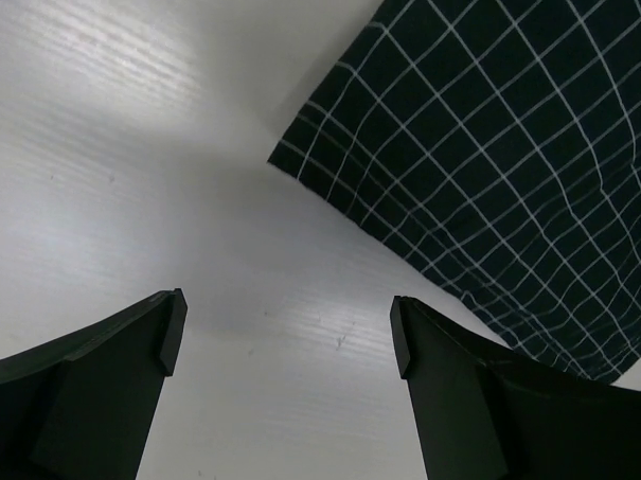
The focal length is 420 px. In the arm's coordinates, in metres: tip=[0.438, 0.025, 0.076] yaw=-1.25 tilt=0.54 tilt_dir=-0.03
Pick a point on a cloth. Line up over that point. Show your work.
Cloth: at (473, 130)
Going straight down, the gripper lands at: (265, 244)
Gap right in the picture ≈ 0.086 m
Gap up in the picture ≈ 0.056 m
Picture right, in the arm's axes = (cos(yaw), sin(yaw)) = (cos(-1.25), sin(-1.25)) = (0.315, -0.949)
Picture up, in the arm's axes = (-sin(yaw), cos(yaw)) = (0.949, 0.315)
Move = gap right * picture right + gap up * picture up = 0.086 * (0.315, -0.949) + 0.056 * (0.949, 0.315) = (0.080, -0.064) m
New position = tip + move = (0.438, 0.025) + (0.080, -0.064) = (0.518, -0.039) m
Length of the move = sqrt(0.080^2 + (-0.064)^2) = 0.102 m
Lined up before the move (within 0.02 m)? 0.102 >= 0.02, so no
